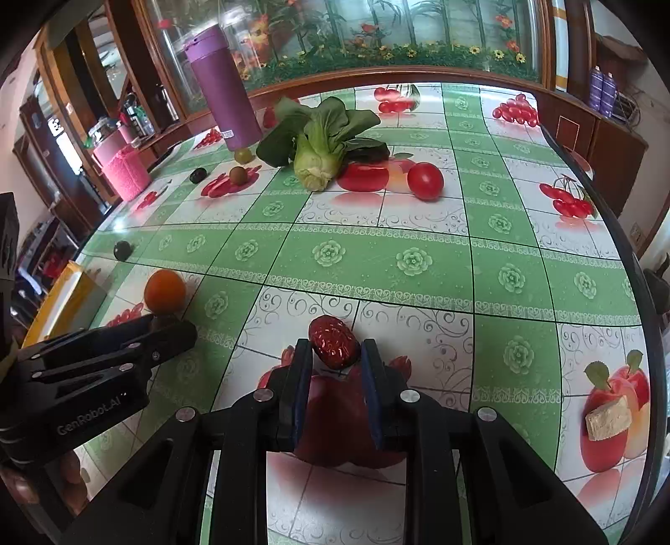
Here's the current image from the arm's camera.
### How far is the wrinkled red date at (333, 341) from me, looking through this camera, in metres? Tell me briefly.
Its depth is about 0.118 meters.

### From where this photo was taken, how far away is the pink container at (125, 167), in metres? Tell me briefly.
The depth is 0.335 meters.

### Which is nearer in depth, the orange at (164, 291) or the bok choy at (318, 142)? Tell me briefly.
Should be the orange.

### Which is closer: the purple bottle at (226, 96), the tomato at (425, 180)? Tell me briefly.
The tomato sits closer.

